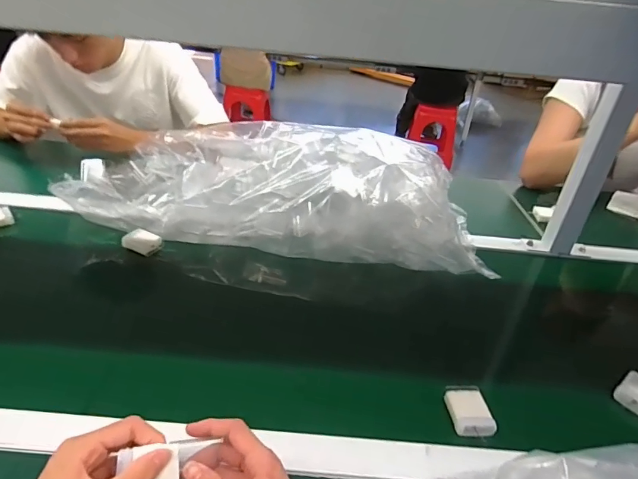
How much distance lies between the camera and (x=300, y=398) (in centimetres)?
70.6

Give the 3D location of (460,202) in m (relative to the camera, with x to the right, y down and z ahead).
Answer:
(0.570, -0.149, 1.739)

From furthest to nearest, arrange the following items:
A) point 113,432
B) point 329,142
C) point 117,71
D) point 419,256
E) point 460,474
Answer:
point 117,71 → point 329,142 → point 419,256 → point 460,474 → point 113,432

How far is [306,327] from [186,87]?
666mm

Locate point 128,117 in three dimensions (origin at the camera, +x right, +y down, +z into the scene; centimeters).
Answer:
(-46.9, -30.0, 106.3)

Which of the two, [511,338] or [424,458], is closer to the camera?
[424,458]

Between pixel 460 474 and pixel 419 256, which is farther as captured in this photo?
pixel 419 256

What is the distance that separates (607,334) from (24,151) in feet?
4.976

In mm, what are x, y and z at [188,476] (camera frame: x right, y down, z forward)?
(-104, 189, 345)

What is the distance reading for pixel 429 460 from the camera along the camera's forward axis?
43.3cm

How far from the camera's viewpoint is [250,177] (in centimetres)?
75.2

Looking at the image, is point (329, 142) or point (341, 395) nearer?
point (341, 395)

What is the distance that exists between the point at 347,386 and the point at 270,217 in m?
0.307

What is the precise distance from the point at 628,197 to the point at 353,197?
2.378 ft

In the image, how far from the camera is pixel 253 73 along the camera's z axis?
2.718 meters

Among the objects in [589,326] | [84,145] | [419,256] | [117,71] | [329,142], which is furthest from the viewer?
[589,326]

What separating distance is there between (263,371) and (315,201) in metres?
0.296

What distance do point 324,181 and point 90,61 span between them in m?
0.611

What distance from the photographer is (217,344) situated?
736mm

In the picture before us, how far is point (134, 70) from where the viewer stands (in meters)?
1.015

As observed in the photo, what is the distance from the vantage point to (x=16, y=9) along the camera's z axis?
0.847 ft

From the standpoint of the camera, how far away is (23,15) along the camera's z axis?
26.1 cm

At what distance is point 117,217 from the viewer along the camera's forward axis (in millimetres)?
768
